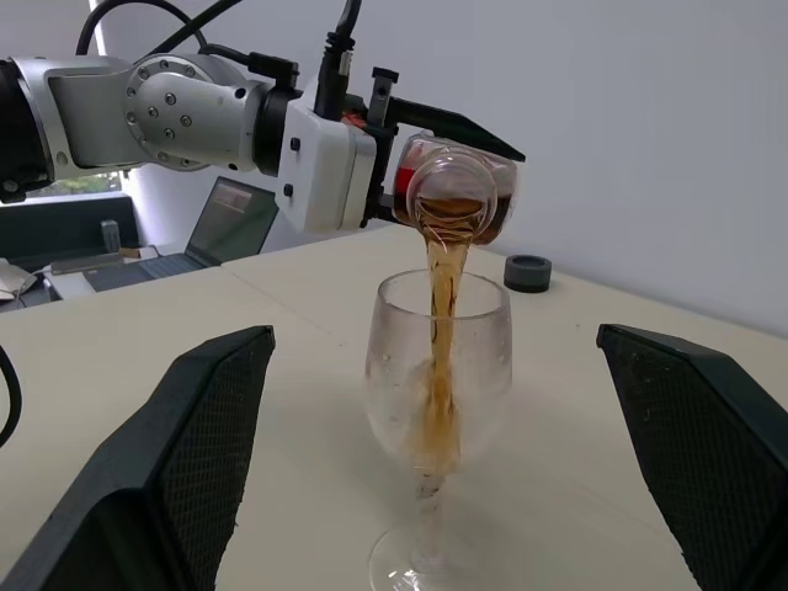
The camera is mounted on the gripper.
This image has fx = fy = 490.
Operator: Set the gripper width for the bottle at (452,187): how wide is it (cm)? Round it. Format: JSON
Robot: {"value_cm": 5}
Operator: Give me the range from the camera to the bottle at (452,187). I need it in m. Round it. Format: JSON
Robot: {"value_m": 0.20}
